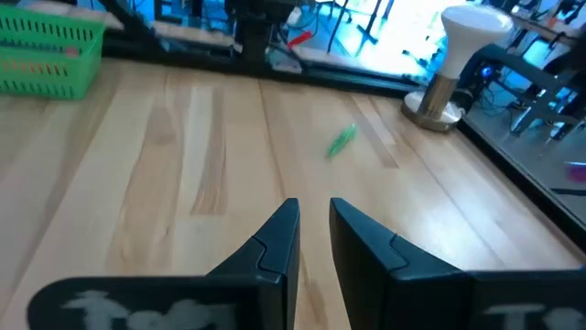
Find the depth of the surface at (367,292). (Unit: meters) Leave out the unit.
0.072

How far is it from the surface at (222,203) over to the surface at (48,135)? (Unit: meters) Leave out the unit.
0.183

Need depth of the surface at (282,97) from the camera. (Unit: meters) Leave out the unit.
0.456

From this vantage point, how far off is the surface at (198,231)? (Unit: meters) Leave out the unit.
0.244

